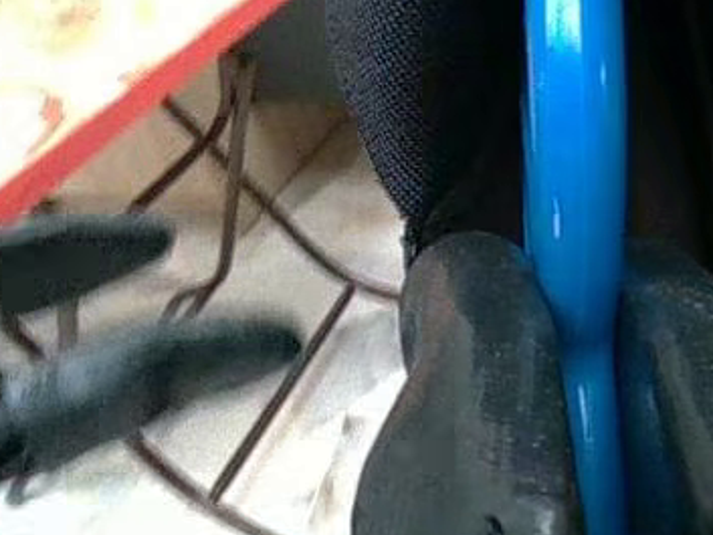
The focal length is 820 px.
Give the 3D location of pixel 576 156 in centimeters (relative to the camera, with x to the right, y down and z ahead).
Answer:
(2.1, -1.0, 7.4)

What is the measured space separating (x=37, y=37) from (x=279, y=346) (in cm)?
51.9

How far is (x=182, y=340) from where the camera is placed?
8.14 inches

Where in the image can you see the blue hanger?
(568, 69)

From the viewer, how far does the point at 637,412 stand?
0.068 metres

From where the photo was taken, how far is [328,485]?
114.8 cm

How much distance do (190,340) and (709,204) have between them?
13.8 cm

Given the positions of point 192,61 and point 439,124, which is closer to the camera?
point 439,124

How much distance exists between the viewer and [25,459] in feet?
0.652

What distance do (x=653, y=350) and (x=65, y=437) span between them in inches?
6.49

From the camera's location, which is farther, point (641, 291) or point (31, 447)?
point (31, 447)

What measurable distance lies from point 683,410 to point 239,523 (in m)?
1.132

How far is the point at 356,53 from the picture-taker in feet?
0.331

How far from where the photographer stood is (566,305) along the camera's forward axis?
0.075 meters

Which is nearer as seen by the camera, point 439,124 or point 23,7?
point 439,124

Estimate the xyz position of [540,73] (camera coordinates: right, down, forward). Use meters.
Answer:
(0.018, -0.018, 0.077)

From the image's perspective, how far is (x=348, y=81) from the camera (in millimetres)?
104

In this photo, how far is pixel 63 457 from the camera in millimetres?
203
